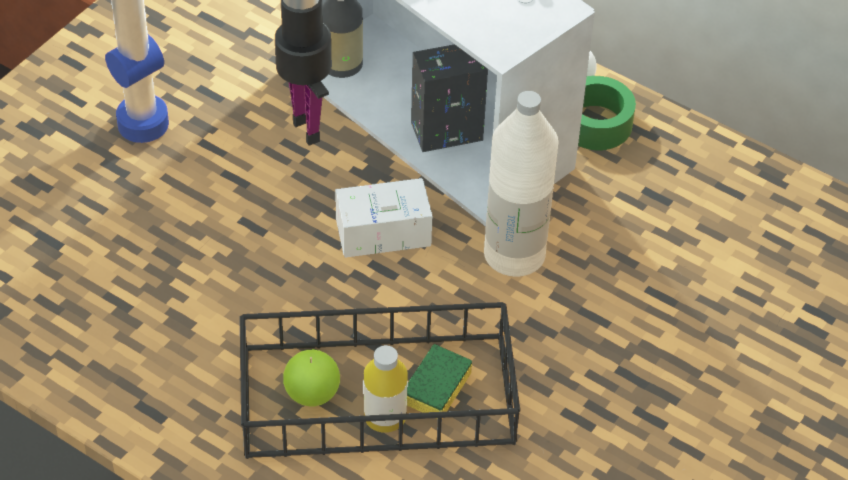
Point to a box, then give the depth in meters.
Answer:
(447, 98), 2.661 meters

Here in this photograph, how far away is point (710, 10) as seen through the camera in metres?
2.997

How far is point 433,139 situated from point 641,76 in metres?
0.612

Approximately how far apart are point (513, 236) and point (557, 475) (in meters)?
0.347

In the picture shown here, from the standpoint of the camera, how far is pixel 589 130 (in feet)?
8.953

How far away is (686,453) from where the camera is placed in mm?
2411

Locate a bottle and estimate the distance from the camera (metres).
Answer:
(520, 189), 2.457 metres

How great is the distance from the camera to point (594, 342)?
252.5cm

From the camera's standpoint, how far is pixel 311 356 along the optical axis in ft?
7.921

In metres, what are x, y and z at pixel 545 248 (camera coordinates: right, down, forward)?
(0.171, 0.012, 2.595)

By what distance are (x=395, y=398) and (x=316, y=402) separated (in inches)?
4.48

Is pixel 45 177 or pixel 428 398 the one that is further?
pixel 45 177

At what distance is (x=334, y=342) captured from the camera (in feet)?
8.213

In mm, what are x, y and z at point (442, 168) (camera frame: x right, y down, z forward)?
(27, -105, 2716)

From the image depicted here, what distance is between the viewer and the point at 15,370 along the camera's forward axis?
8.112 feet

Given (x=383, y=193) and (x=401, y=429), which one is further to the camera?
(x=383, y=193)

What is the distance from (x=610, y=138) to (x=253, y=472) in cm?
76.5

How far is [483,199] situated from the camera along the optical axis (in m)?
2.678
